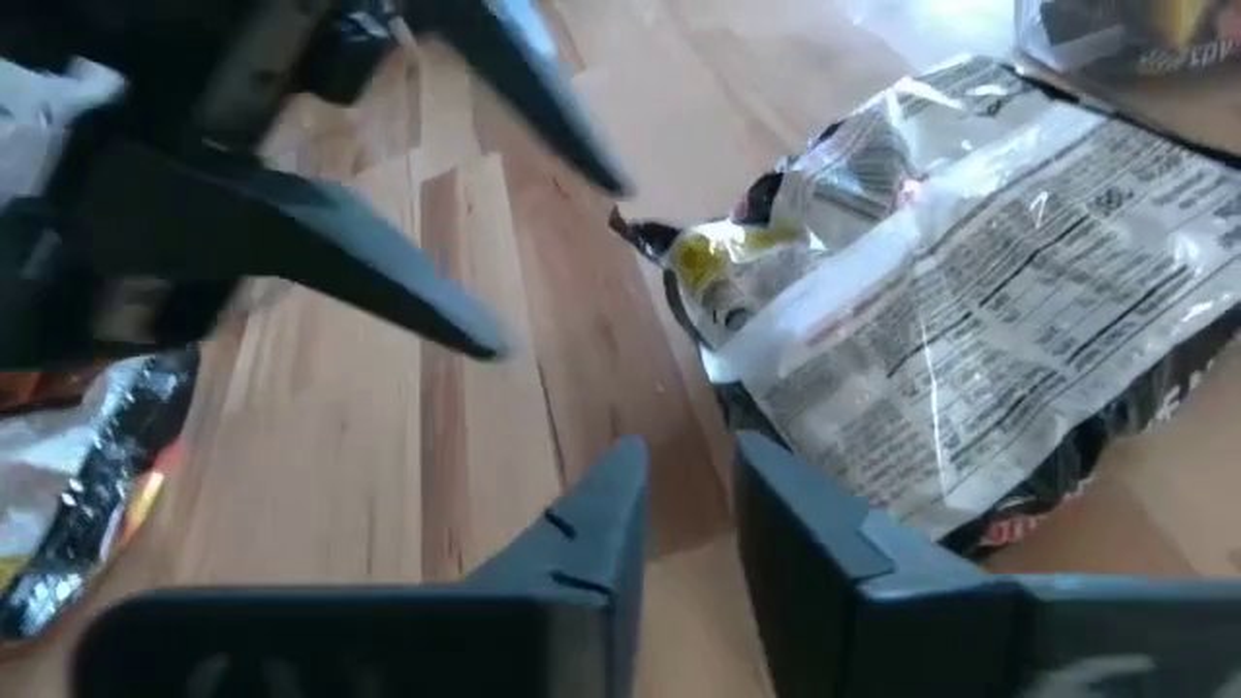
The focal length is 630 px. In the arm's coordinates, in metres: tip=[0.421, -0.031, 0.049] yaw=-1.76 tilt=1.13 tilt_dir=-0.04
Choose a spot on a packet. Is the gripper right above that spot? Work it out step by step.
Packet: at (1001, 326)
Spot straight below the gripper: (747, 584)
Gap right in the image ≈ 0.065 m
Gap up in the image ≈ 0.036 m
Image right, in the arm's axes = (cos(yaw), sin(yaw)) = (cos(-1.76), sin(-1.76)) = (-0.188, -0.982)
Image up, in the arm's axes = (-sin(yaw), cos(yaw)) = (0.982, -0.188)
Move = gap right * image right + gap up * image up = 0.065 * (-0.188, -0.982) + 0.036 * (0.982, -0.188) = (0.023, -0.071) m
Goal = tip + move = (0.421, -0.031) + (0.023, -0.071) = (0.444, -0.102) m
Distance to move = sqrt(0.023^2 + (-0.071)^2) = 0.075 m
Lined up (within 0.02 m)? 0.075 >= 0.02, so no
